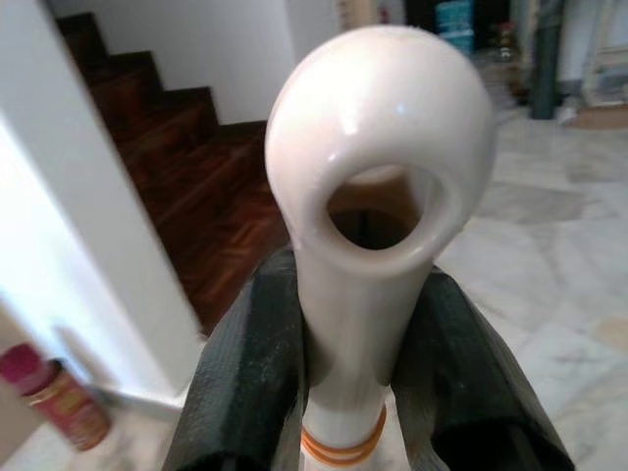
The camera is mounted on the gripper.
Q1. am i right that pixel (463, 136) is further from camera than pixel (147, 392)
A1. Nope

Q2. Q: distance between pixel (478, 196) and pixel (155, 258)? Round it. Spell it out.
A2. Eighty-four centimetres

Q3. Estimate the camera's range to pixel (25, 339). Round it. Spell it out.
A3. Ninety-seven centimetres

Q4. How much distance separates the camera from pixel (53, 280)? Round it. Spell it out.
A4. Seventy-nine centimetres

Q5. Tell me: pixel (142, 444) or pixel (478, 196), which is nearer the camera?
A5. Pixel (478, 196)

Q6. From the camera, how far is pixel (155, 258)? Round it. Spell it out.
A6. Eighty-two centimetres

